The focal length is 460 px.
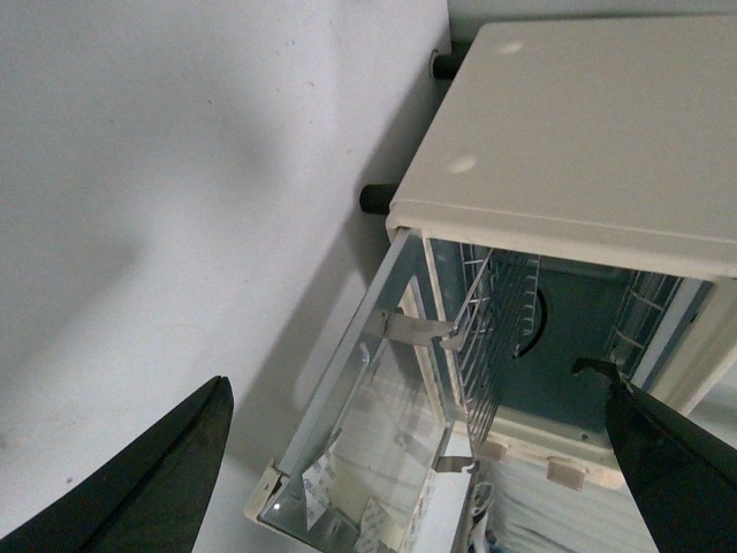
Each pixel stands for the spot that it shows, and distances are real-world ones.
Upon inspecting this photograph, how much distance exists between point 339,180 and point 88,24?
5.86 inches

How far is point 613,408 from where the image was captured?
0.097m

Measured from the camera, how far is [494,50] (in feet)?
1.004

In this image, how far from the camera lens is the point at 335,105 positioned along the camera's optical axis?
0.797ft

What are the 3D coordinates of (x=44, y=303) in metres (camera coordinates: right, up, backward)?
(-0.091, -0.006, -0.128)

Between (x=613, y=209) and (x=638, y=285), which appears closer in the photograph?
(x=613, y=209)

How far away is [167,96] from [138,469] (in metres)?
0.125

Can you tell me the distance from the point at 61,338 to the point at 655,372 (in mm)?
327

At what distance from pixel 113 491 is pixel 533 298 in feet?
1.356

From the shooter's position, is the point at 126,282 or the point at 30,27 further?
the point at 126,282

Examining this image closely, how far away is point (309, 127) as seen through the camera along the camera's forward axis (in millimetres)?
226

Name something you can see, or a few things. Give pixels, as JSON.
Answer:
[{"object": "oven", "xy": [576, 128]}]

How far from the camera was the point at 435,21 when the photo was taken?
339 mm

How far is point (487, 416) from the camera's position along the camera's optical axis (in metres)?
0.426

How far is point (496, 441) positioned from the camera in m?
0.454

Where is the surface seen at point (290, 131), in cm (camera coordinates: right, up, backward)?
(-3.6, 7.1, -21.5)

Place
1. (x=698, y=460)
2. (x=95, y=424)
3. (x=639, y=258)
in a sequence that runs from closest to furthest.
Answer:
1. (x=698, y=460)
2. (x=95, y=424)
3. (x=639, y=258)

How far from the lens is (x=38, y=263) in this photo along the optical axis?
0.407 ft
